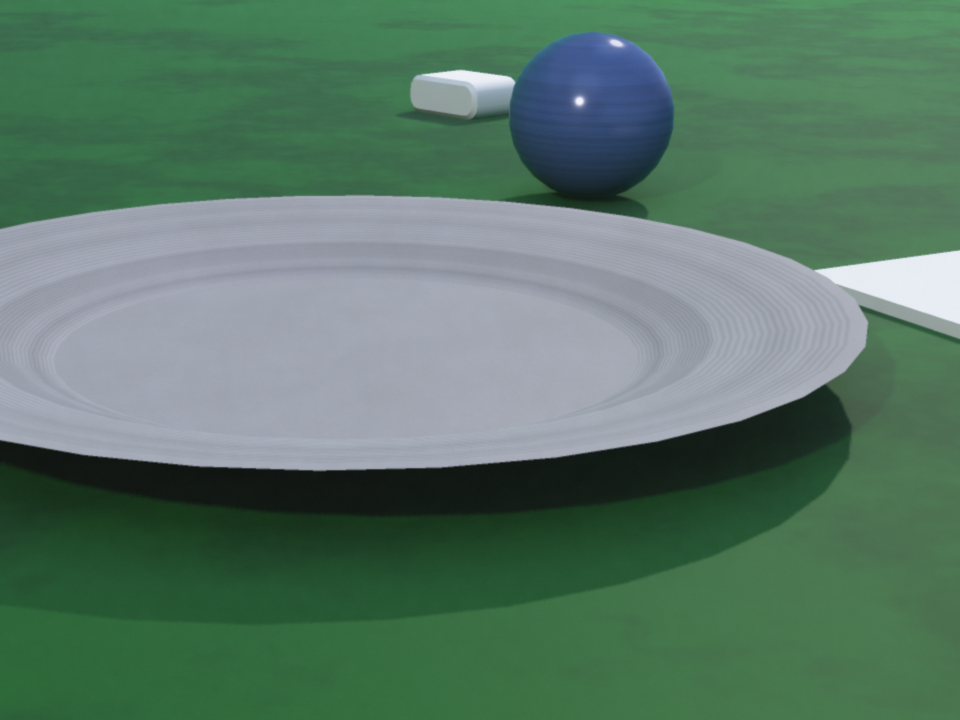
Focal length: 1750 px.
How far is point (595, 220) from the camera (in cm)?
44.5
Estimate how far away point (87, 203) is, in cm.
52.9
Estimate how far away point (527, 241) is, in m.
0.437
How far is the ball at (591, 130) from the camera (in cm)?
52.7
